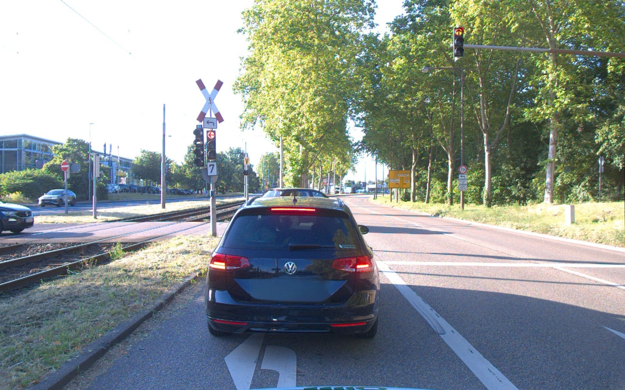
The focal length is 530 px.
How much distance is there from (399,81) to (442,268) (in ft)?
127

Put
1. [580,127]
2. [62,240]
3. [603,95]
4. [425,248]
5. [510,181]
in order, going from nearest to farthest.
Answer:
1. [425,248]
2. [62,240]
3. [580,127]
4. [603,95]
5. [510,181]

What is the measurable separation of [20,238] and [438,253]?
13369 millimetres

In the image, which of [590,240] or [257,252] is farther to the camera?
[590,240]

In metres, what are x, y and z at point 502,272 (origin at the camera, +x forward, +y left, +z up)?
(10.43, -3.66, -1.53)

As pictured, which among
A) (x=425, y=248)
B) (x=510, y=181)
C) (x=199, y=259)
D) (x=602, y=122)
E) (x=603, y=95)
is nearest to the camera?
(x=199, y=259)

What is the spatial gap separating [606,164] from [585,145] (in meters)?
2.39

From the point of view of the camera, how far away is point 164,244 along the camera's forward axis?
1406cm

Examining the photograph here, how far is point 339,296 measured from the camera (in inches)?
184

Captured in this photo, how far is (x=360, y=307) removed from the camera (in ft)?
15.4

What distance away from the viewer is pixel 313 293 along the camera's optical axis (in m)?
4.71

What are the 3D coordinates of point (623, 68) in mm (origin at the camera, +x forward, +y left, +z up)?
(34835, -20256, 7833)

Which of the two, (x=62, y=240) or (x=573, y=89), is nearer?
(x=62, y=240)

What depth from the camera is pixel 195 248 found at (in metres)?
12.6

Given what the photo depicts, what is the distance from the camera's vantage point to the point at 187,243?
45.3 ft

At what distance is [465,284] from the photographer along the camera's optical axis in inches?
357

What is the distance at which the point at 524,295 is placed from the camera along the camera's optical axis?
8.09 metres

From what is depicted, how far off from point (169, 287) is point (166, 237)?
30.2ft

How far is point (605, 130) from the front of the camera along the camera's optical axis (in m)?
28.6

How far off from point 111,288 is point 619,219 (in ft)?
62.7

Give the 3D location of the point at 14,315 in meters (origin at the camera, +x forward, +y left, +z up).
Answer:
(5.86, 3.38, -1.32)

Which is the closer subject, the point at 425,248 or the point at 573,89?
the point at 425,248

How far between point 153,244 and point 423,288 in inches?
346
